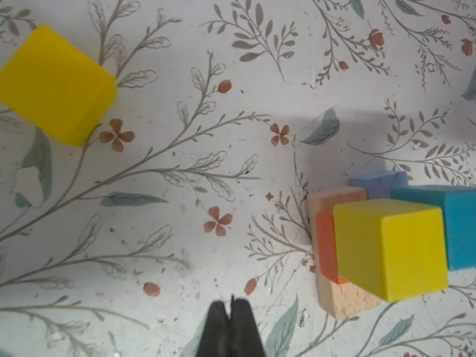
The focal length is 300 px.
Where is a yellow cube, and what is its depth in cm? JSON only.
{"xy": [51, 84], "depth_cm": 11.0}
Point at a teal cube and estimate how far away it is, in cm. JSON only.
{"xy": [469, 206], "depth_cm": 12.4}
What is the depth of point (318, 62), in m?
0.177
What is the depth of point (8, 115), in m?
0.131
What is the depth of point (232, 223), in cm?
15.6
